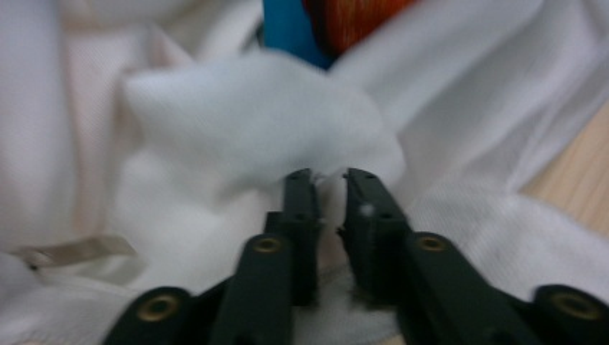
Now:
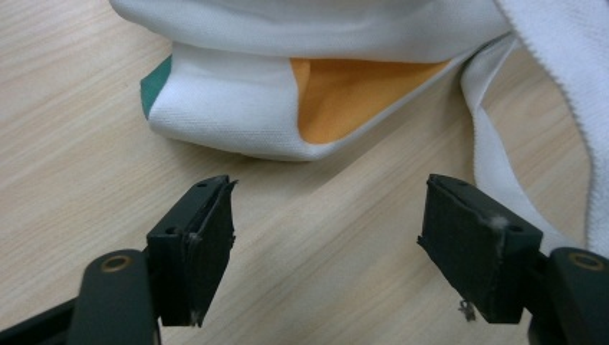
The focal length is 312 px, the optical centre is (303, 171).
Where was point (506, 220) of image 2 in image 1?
on the gripper
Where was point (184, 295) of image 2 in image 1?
on the gripper
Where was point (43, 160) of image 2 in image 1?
out of view
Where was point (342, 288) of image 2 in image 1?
out of view
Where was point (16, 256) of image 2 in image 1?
out of view
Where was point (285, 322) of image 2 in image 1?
out of view
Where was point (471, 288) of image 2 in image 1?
on the gripper
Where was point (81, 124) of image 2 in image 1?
out of view
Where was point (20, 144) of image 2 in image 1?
out of view
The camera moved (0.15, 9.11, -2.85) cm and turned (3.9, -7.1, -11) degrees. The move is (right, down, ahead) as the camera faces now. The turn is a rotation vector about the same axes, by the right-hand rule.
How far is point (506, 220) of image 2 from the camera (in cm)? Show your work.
In image 1: it moves with the camera, so can't triangulate
Depth ≈ 6.1 cm
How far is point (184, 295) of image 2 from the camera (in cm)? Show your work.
In image 1: it moves with the camera, so can't triangulate
Depth ≈ 6.8 cm
